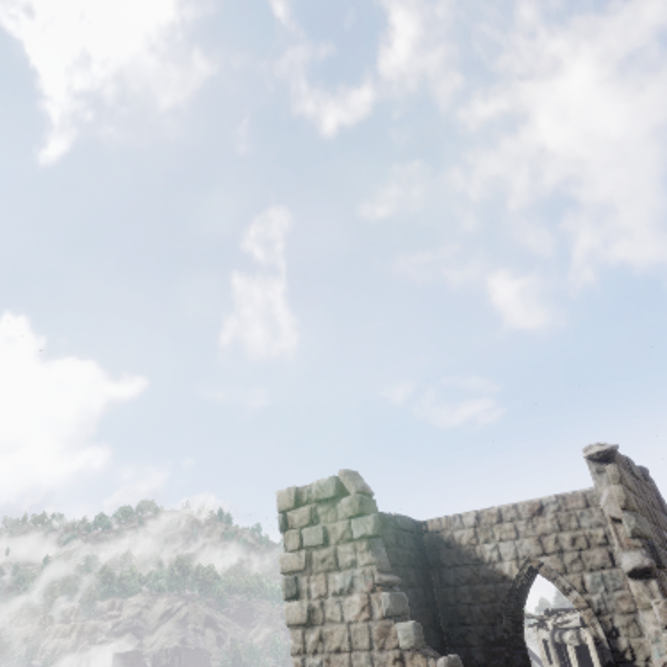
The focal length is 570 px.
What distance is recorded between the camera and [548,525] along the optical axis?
14920 millimetres

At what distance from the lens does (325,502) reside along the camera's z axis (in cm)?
1179

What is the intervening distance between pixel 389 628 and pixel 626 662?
6010mm

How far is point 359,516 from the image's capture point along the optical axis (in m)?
11.3

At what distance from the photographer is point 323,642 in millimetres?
10888

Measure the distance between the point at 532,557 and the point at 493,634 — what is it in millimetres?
1999

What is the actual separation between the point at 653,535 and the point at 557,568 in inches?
148

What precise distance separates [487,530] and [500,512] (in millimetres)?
546

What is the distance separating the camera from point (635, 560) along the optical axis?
10099mm

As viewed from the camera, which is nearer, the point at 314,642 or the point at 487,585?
the point at 314,642

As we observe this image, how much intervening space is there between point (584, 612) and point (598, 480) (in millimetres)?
4527

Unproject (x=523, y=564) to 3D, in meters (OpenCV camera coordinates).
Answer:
(4.19, 5.34, 14.86)

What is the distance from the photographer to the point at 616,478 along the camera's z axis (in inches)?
430

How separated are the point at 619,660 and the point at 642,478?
3732 mm

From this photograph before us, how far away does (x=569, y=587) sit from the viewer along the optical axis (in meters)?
14.2

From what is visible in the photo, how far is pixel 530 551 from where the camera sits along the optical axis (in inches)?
589

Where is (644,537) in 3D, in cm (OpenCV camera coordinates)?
(476, 319, 1036)

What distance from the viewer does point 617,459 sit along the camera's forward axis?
1159 cm

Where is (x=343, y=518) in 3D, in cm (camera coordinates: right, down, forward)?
(3, 350, 1147)
